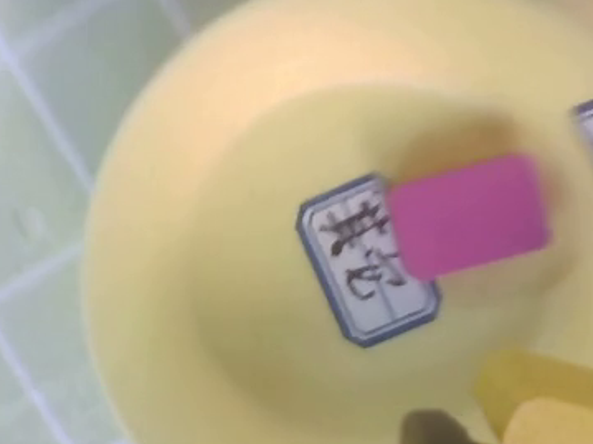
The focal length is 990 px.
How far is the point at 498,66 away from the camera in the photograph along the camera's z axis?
22.2 centimetres

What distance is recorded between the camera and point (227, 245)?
0.785ft

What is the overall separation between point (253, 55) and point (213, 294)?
58 millimetres

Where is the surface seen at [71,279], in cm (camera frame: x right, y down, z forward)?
(-5.5, 1.4, 24.3)

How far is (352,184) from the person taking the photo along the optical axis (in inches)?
9.41

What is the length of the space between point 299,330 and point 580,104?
0.081m

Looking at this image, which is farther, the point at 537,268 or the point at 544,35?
the point at 537,268

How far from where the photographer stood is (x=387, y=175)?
0.239 meters

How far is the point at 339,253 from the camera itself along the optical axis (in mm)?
238

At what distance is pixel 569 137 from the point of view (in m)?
0.223

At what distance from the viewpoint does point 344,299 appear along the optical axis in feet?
0.783

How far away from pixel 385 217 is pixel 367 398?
0.044 metres

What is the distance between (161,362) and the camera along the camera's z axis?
0.737 ft

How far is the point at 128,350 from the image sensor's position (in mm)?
217

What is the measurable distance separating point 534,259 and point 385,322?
0.037 metres

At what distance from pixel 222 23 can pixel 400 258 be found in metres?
0.070

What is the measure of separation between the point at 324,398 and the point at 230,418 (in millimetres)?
24

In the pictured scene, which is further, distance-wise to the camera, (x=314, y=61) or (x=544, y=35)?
(x=314, y=61)

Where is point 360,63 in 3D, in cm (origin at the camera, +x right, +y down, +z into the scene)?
(1.5, -3.6, 23.3)

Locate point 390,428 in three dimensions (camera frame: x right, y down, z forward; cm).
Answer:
(2.3, 5.0, 23.8)
